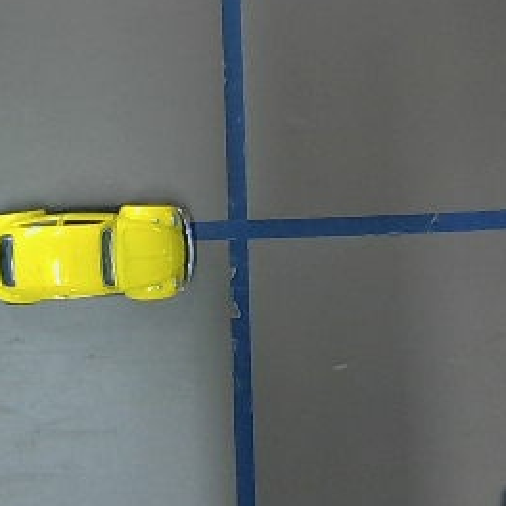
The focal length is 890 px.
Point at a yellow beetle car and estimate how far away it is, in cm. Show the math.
Pixel: (29, 255)
Edges: (82, 214), (83, 296)
Apparent size = √((83 - 82)² + (296 - 214)²) = 82 px
Physical size ≈ 4.2 cm
Distance from the camera = focal length · physical size / apparent size = 890 · 4.2 / 82 = 45.6 cm
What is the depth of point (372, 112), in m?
0.460
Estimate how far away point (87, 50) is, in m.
0.464
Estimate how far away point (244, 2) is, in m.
0.459
